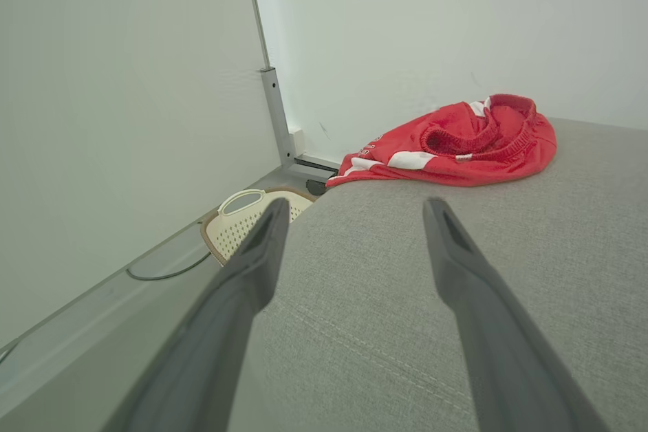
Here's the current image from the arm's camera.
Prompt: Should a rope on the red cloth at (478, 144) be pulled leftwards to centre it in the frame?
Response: Yes.

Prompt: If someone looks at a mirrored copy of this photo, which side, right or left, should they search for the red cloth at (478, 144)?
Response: Left.

